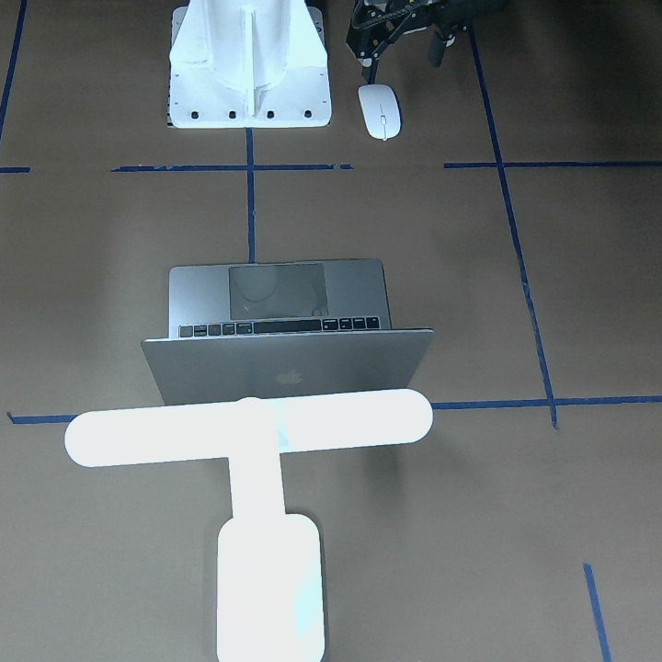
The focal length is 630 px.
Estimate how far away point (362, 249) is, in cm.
94.3
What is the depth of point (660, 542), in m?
0.787
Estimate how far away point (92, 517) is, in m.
0.775
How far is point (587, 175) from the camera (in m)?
1.021
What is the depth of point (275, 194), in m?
0.981
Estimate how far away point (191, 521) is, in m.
0.777
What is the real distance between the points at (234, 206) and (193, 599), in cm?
55.3
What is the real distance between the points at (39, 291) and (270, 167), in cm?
39.5
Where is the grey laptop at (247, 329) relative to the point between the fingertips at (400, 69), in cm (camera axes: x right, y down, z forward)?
-19.3, 31.5, 10.0
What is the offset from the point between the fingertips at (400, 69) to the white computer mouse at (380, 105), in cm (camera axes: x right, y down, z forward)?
0.9, -4.9, 25.6
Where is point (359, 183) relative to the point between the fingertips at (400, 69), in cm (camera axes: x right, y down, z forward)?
-2.6, 8.3, 23.2
